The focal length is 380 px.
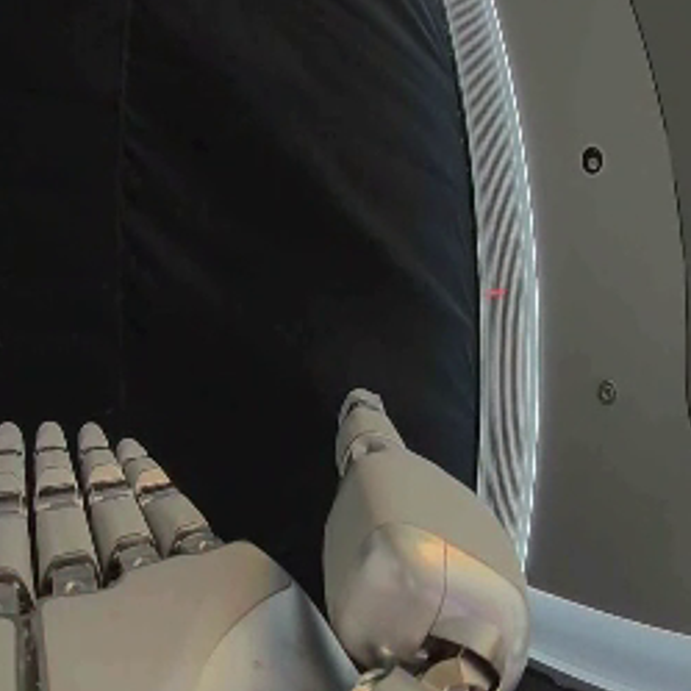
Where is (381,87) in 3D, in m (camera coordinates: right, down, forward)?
(0.132, -0.577, 0.993)

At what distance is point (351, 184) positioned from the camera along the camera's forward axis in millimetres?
866

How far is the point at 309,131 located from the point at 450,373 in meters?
0.69

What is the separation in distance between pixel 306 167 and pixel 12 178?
22.34 inches

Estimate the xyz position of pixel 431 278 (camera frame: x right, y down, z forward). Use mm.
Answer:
(251, -149, 1092)

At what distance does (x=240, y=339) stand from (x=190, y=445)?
171 millimetres

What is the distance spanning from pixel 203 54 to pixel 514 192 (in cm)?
111.9

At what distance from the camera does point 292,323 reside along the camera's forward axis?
725 mm

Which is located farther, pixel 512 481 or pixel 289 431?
pixel 512 481

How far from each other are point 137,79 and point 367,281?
1.964 feet

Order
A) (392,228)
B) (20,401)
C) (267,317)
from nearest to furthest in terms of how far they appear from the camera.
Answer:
(20,401) → (267,317) → (392,228)

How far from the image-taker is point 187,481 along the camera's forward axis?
55.0cm

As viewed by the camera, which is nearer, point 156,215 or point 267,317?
point 156,215

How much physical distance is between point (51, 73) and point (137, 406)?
17.89 inches

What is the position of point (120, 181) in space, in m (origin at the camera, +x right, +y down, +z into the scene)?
(-0.336, -0.208, 0.485)

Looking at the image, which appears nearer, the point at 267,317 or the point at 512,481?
the point at 267,317

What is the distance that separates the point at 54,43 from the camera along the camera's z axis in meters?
0.39

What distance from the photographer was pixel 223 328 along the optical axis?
0.61 metres

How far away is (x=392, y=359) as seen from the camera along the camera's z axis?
0.95 m

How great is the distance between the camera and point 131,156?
49.8cm

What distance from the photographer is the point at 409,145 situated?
41.86 inches

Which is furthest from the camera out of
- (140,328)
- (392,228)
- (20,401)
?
(392,228)

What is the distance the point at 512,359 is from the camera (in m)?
1.27
